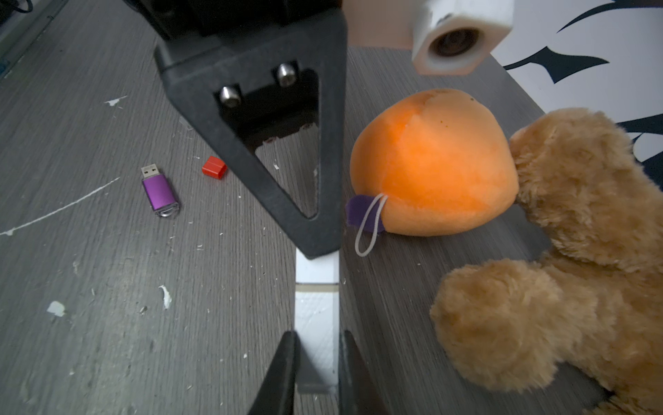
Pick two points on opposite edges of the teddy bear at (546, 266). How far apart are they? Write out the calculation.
Actual size: about 15.2 cm
Opposite edges: (546, 114), (546, 386)
Apparent size = 386 - 114 = 272 px
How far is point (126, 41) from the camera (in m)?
0.30
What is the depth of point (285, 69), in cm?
7.9
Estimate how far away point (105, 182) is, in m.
0.19
